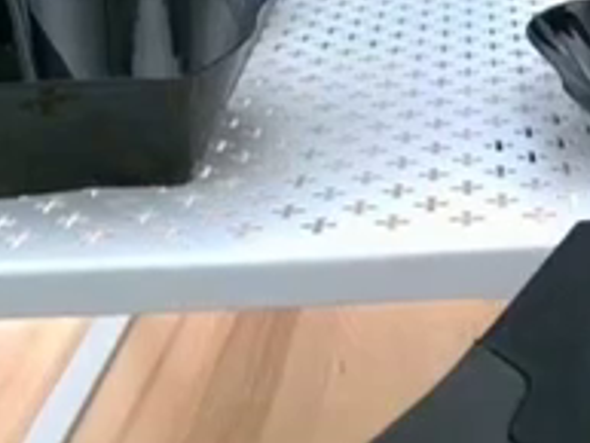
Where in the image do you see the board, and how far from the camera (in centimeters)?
[469, 203], 22.1 centimeters

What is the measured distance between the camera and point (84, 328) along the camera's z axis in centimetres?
45.8

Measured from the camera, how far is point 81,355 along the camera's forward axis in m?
0.436

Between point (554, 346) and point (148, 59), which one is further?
point (148, 59)

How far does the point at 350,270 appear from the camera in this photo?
0.684 ft

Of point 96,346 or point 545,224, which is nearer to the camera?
point 545,224

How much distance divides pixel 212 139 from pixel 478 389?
0.628 feet

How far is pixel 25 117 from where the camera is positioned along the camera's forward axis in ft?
0.745

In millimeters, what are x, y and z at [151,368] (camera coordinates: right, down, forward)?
(-54, 57, 429)

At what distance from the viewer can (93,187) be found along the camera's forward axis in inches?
9.74

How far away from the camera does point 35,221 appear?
0.236 meters

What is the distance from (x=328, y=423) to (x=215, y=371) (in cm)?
5.9

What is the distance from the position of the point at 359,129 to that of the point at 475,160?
37 mm

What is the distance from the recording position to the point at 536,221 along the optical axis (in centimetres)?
20.9

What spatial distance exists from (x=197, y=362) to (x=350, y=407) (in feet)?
0.239

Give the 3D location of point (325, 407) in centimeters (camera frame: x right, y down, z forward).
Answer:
(1.4, 6.9, 39.0)

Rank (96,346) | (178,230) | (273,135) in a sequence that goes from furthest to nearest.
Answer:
(96,346)
(273,135)
(178,230)

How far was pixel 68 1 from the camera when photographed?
0.971 ft
